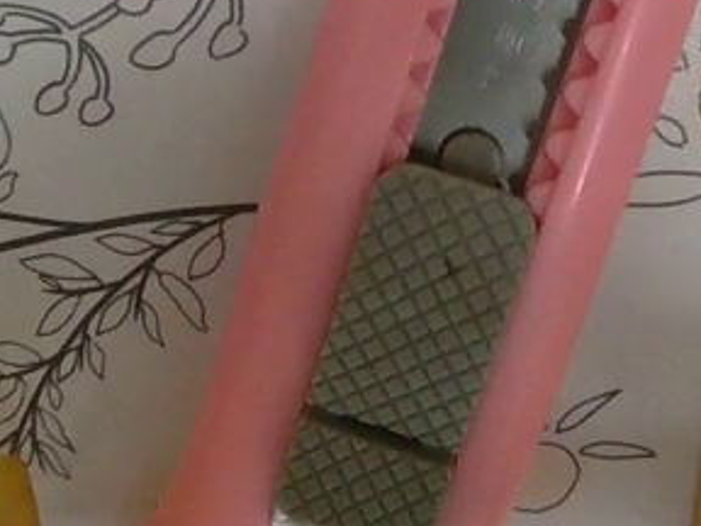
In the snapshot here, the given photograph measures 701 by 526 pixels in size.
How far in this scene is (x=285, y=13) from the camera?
0.270ft

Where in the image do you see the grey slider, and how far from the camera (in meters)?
(410, 286), 0.078 meters

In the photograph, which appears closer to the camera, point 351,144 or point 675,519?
point 351,144

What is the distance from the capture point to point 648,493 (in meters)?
0.096

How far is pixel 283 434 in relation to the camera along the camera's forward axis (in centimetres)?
8.4

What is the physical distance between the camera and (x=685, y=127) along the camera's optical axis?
0.273ft

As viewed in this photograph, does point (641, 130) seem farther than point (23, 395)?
No

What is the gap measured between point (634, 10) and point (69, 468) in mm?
70

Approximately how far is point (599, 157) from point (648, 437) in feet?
0.109

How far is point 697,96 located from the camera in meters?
0.082

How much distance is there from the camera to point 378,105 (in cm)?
7.6

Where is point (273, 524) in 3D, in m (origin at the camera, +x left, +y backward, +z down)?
(0.007, -0.085, 0.022)

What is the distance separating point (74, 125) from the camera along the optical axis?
87mm

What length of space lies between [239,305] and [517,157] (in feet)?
0.088

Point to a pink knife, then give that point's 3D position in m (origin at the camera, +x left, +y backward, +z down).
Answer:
[473,164], at (-0.010, -0.080, -0.008)

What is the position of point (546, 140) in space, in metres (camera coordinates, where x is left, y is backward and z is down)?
(-0.016, -0.076, -0.010)

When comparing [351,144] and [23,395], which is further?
[23,395]

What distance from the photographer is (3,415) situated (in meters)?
0.098
